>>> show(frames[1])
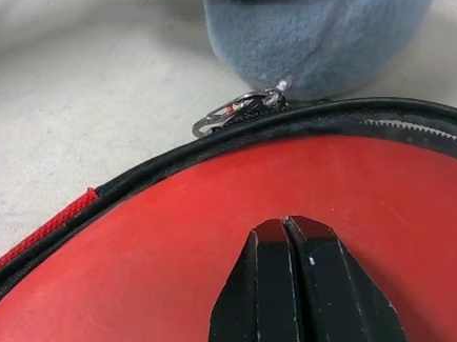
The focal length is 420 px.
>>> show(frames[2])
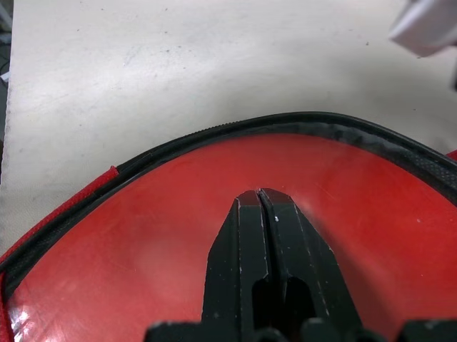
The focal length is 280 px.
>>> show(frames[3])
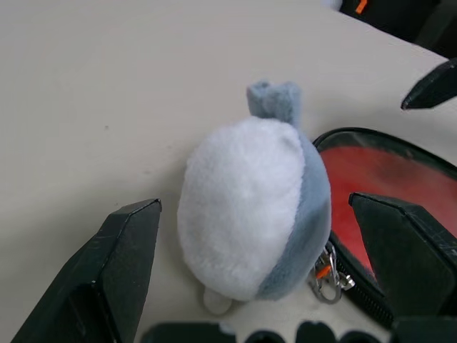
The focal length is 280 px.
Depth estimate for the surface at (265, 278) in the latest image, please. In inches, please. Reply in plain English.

Approximately 4.0 inches.

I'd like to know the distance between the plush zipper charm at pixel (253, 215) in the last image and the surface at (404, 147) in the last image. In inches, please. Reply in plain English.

It's about 8.4 inches.

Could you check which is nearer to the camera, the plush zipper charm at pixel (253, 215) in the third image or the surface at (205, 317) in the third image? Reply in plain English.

Looks like the plush zipper charm at pixel (253, 215) in the third image.

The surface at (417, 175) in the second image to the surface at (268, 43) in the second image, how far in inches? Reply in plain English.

4.9 inches

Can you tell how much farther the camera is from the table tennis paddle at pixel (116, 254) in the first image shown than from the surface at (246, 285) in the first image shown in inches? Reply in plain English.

Just about 1.6 inches.

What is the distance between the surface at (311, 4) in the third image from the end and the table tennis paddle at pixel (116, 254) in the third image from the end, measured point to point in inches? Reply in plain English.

It comes to 3.6 inches.

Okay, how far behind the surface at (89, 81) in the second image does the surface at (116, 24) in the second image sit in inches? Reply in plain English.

The surface at (116, 24) in the second image sits 1.4 inches further back.

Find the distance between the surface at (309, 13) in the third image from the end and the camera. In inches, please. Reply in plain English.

Maybe 4.9 inches.

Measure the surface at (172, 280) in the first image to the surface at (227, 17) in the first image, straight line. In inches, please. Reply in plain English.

About 3.5 inches apart.

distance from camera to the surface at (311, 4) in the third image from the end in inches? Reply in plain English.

Depth: 4.9 inches.

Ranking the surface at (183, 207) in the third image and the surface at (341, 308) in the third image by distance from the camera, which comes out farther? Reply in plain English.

That's the surface at (341, 308) in the third image.

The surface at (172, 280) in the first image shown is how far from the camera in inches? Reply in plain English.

About 4.2 inches.

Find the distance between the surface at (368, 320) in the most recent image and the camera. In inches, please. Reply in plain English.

5.8 inches or so.

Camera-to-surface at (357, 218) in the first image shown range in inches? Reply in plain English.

It's 4.3 inches away.

